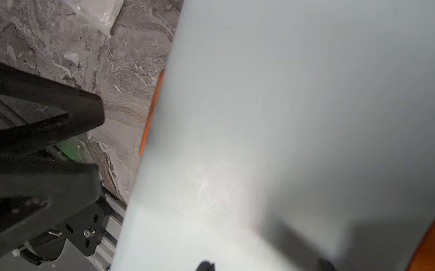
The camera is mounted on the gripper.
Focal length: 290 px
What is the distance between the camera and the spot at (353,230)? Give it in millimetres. 97 mm
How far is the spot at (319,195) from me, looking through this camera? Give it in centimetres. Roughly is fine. 10 cm
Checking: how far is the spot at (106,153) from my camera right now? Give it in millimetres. 384 mm
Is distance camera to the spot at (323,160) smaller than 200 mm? yes
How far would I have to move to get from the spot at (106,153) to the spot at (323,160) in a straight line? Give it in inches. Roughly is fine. 13 in
